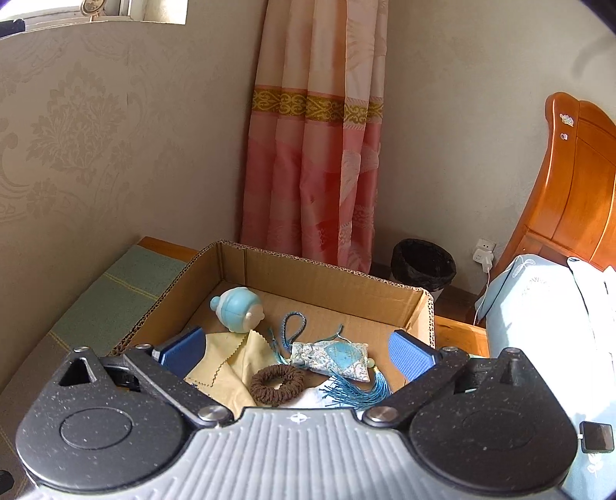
- Looking at this photo, what's the depth of the blue toy? Report lengths in centimeters.
- 27.0 centimetres.
- Width of the blue toy please. Report lengths in centimeters.
- 4.8 centimetres.
